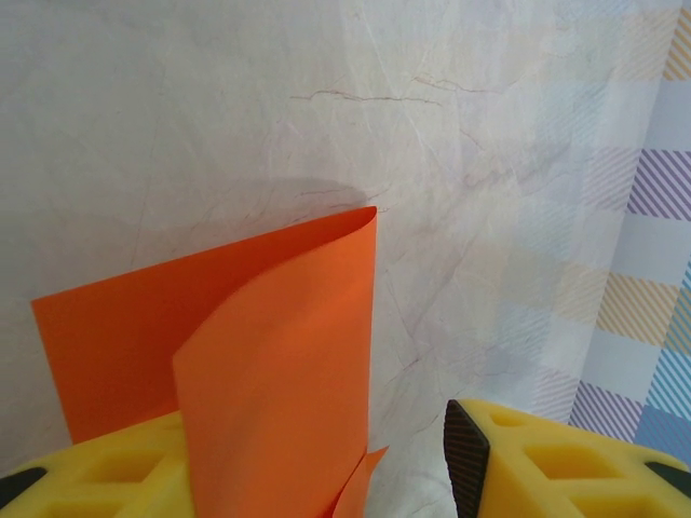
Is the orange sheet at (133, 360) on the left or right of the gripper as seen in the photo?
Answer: left
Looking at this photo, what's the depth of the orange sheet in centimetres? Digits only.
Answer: 9.1
